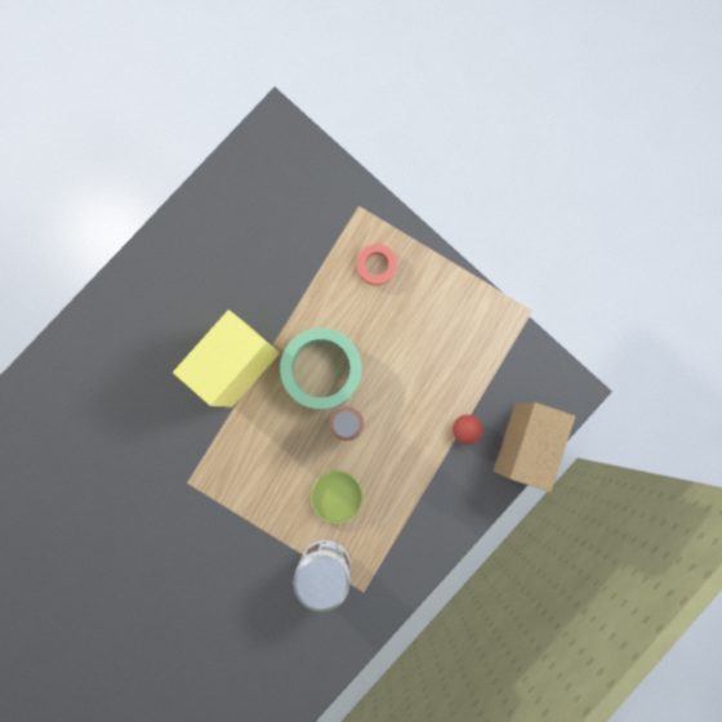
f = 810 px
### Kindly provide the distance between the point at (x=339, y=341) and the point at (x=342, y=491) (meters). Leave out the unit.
0.202

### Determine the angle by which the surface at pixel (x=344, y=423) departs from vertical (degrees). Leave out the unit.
90

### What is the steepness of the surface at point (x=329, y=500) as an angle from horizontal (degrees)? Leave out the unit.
0

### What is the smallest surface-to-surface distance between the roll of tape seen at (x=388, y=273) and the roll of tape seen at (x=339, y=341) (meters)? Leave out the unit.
0.080

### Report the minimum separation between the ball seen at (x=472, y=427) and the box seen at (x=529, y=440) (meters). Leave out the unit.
0.032

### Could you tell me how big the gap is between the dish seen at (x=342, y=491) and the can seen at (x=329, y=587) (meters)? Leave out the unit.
0.024

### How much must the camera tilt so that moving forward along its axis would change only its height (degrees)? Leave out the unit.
4

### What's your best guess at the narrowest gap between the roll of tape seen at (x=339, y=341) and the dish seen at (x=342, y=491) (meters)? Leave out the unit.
0.083

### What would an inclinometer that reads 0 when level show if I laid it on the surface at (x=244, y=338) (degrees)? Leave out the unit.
0

